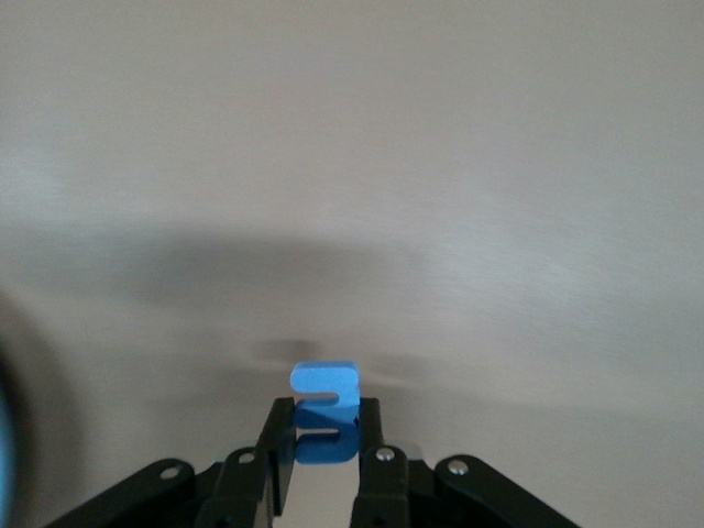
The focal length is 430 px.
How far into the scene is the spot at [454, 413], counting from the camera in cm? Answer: 19.7
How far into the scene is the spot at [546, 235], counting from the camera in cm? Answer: 19.6
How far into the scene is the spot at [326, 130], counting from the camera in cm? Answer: 19.7
